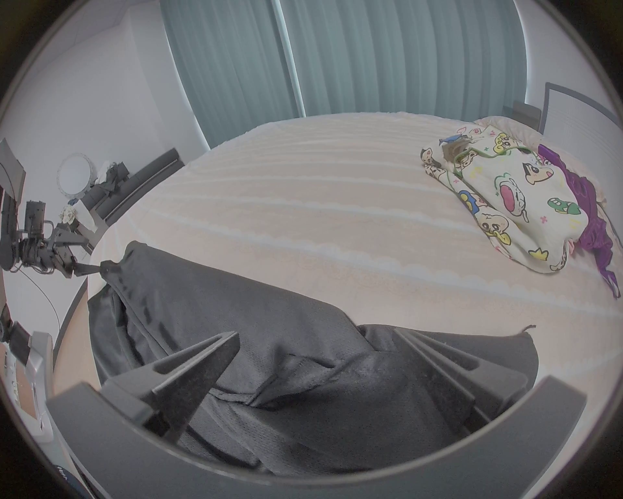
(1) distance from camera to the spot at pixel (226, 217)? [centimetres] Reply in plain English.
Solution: Looking through the camera, the spot at pixel (226, 217) is about 25.7 centimetres away.
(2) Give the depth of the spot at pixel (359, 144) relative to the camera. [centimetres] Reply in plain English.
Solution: In this image, the depth of the spot at pixel (359, 144) is roughly 38.3 centimetres.
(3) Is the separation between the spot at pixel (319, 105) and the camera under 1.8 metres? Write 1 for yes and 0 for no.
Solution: 1
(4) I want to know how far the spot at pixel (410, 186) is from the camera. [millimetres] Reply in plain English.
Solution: The camera sees the spot at pixel (410, 186) at a depth of 222 millimetres.
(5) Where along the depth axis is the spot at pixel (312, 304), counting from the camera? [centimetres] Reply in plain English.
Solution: The distance between the lens and the spot at pixel (312, 304) is 13.2 centimetres.
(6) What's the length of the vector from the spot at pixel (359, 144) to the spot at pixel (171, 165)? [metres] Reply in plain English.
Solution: The estimated distance from the spot at pixel (171, 165) to the spot at pixel (359, 144) is 2.322 metres.
